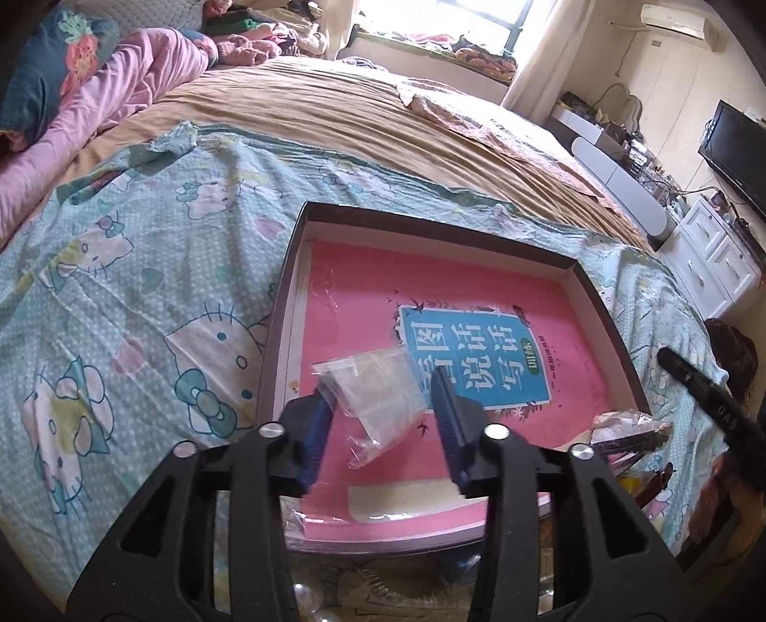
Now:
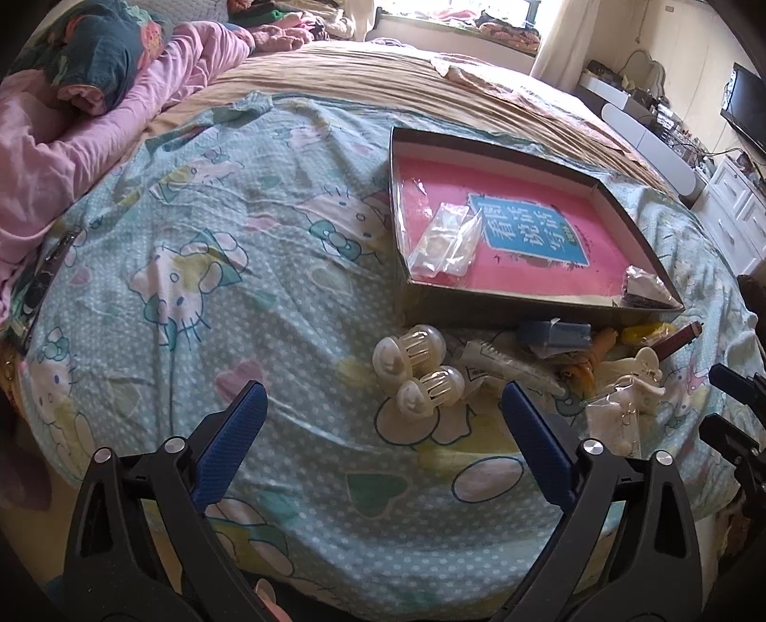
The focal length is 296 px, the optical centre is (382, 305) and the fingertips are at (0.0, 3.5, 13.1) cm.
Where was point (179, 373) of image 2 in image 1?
[77, 544]
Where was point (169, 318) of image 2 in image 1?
[55, 480]
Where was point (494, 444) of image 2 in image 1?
out of view
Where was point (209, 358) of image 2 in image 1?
[97, 531]
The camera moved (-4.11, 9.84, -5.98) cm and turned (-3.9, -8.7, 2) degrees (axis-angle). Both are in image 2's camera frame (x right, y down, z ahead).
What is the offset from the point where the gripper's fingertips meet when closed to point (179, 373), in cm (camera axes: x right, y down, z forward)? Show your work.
Same point in image 1: (77, 544)
Lens distortion: too large to triangulate
Depth ≈ 14.2 cm
Right of the camera ≈ -12.1 cm
Down from the camera ≈ 4.1 cm
From the fingertips = (right, down, depth) - fingertips = (-12.1, 4.1, 14.2) - (0.0, 3.5, 13.1) = (-12.1, 0.6, 1.1) cm
Would the fingertips close on that exact spot? no
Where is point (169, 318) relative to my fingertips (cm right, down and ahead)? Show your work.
Same point in image 1: (55, 480)
Lens distortion: too large to triangulate
Depth ≈ 15.7 cm
Right of the camera ≈ -14.0 cm
Down from the camera ≈ 0.9 cm
From the fingertips = (right, down, depth) - fingertips = (-14.0, 0.9, 15.7) - (0.0, 3.5, 13.1) = (-14.0, -2.6, 2.6) cm
Would the fingertips close on that exact spot? no
